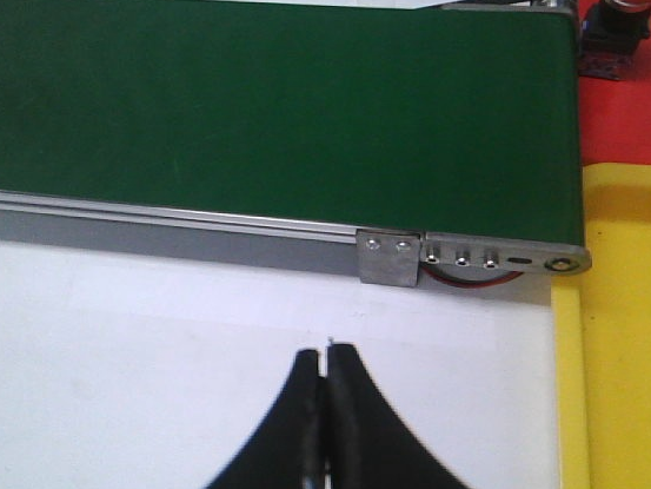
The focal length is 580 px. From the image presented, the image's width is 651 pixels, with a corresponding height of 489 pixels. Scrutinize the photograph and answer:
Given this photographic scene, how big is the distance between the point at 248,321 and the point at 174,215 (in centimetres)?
8.3

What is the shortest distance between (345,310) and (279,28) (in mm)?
176

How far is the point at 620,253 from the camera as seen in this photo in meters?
0.347

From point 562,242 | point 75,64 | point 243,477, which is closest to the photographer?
point 243,477

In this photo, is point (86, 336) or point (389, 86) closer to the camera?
point (389, 86)

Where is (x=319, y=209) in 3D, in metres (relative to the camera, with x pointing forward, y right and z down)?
(0.300, -0.003, -0.018)

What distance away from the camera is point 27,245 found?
38.7 centimetres

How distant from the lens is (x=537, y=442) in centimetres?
30.8

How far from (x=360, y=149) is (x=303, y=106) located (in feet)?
0.145

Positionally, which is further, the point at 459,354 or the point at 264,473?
the point at 459,354

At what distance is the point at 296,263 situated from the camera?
0.365 m

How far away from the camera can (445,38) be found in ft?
1.115

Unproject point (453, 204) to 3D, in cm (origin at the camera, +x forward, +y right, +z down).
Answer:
(29.5, 6.5, -2.0)

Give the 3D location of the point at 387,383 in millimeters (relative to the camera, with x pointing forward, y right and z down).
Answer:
(329, 35, 78)

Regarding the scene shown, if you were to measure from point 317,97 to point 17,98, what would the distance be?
0.182 metres

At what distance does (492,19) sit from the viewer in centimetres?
34.2

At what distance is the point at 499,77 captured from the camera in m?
0.325

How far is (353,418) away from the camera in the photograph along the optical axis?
0.085 metres

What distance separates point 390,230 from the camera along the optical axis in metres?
0.292

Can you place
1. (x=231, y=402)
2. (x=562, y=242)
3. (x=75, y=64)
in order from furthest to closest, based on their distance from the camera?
(x=75, y=64) → (x=231, y=402) → (x=562, y=242)

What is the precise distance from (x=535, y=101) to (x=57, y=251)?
30.9 cm

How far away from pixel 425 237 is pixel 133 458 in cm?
20.0

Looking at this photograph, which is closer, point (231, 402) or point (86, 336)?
point (231, 402)
